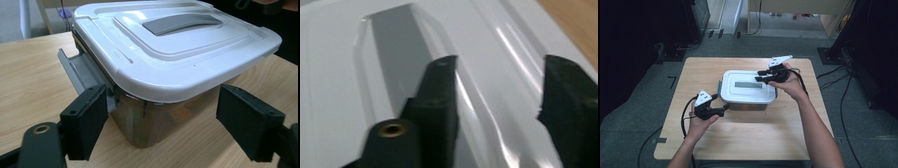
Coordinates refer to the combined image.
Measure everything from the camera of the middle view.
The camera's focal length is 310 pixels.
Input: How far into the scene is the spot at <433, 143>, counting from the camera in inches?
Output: Around 3.0 inches.
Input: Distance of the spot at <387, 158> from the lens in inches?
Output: It's roughly 2.5 inches from the lens.
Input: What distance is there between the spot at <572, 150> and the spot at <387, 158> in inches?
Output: Approximately 1.8 inches.
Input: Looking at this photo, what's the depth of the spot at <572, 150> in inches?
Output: That's 3.0 inches.
